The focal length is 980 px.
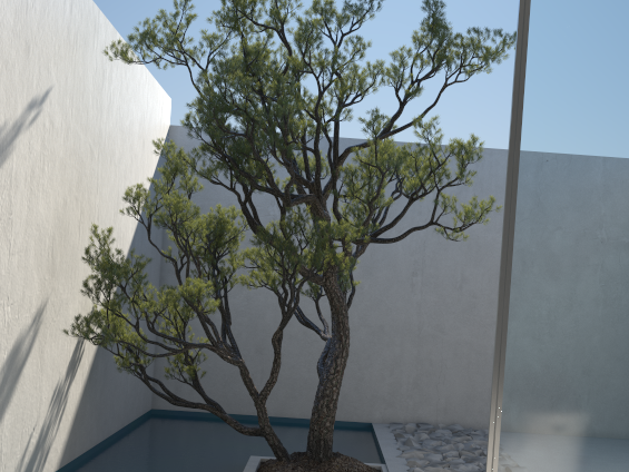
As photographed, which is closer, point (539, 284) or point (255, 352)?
point (539, 284)

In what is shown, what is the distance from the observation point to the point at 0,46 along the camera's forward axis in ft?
15.8

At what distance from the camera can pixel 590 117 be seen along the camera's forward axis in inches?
148

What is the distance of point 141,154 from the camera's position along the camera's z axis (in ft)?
27.5

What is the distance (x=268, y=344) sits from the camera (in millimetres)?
9556

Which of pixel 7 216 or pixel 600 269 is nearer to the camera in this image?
pixel 600 269

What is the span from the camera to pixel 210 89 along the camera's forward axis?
19.4 ft

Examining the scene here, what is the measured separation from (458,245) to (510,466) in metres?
6.00

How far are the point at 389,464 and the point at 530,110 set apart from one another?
4015mm

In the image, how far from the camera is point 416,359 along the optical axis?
31.3 feet

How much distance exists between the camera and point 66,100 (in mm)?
6005

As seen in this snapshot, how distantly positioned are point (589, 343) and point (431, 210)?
595cm

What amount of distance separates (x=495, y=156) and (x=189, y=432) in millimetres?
3953

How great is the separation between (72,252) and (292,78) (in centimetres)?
182

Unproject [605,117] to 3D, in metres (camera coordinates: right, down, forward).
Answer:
(1.11, -0.45, 3.75)

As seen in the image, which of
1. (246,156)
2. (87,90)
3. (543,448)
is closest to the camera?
(543,448)

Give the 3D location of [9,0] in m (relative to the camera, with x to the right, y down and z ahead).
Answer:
(-1.47, -1.13, 4.93)

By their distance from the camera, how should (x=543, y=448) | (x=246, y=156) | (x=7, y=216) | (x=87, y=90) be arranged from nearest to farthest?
(x=543, y=448) → (x=7, y=216) → (x=246, y=156) → (x=87, y=90)

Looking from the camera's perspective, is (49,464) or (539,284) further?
(49,464)

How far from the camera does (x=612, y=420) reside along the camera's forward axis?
368cm

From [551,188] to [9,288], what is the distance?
9.35ft

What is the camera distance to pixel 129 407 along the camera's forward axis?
842cm

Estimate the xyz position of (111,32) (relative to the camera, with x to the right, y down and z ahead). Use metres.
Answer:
(-1.41, -1.41, 7.09)
